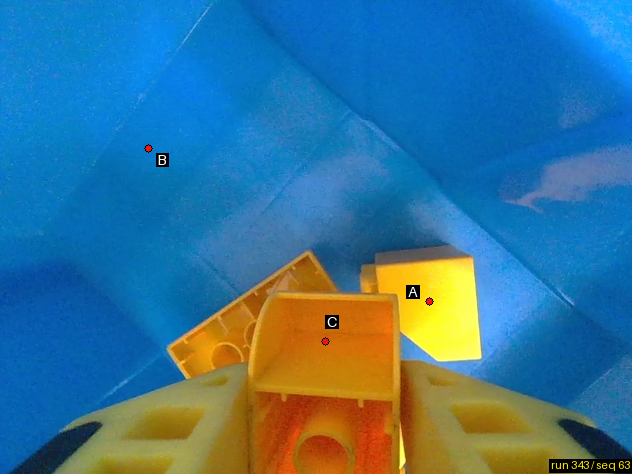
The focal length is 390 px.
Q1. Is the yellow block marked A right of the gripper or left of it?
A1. Right

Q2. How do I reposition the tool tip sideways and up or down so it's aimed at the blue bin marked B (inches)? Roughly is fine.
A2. Left 3 inches, up 1 inch

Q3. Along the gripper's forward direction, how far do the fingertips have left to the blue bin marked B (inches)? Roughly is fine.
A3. Approximately 3 inches

